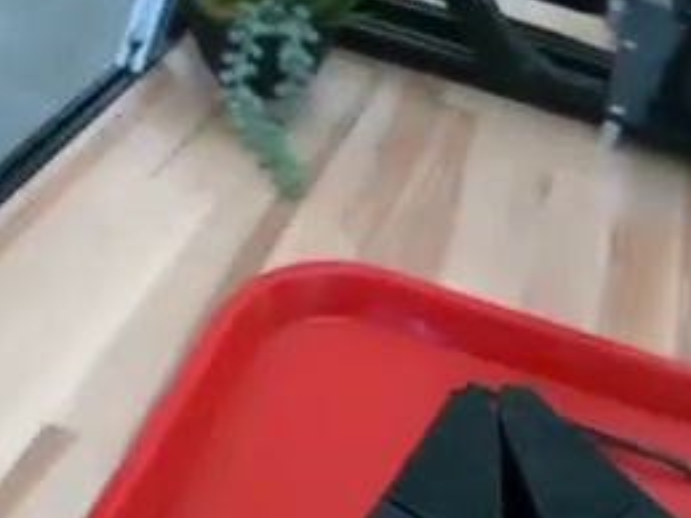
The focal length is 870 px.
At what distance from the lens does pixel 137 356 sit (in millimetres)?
402

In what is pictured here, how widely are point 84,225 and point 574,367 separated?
0.26 meters

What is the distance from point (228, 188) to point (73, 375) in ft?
0.51

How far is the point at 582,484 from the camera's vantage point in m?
0.08

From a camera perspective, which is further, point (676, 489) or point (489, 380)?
point (489, 380)

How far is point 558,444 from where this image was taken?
0.280 ft

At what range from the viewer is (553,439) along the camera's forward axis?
3.43 inches

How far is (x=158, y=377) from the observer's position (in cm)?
39.5

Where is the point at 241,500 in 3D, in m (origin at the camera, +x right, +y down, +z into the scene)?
(-0.042, 0.098, 0.352)

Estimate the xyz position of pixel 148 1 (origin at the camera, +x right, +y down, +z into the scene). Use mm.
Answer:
(-128, -168, 578)

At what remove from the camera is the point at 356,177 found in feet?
1.74

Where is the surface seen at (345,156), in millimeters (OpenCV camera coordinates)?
(1, -64, 545)

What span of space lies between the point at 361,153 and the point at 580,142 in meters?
0.16

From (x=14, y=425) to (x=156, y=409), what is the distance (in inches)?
2.50

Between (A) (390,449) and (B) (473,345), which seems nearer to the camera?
(A) (390,449)

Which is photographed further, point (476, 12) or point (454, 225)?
point (476, 12)

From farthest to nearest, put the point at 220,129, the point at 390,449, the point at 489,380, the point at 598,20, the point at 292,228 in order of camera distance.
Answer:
1. the point at 598,20
2. the point at 220,129
3. the point at 292,228
4. the point at 489,380
5. the point at 390,449

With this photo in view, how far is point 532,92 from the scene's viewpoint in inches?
24.26

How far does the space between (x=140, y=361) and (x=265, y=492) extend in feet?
0.29

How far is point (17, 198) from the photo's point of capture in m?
0.47

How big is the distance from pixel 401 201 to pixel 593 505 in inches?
17.72

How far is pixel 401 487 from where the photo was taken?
7.5cm

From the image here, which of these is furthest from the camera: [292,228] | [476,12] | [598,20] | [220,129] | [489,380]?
[598,20]
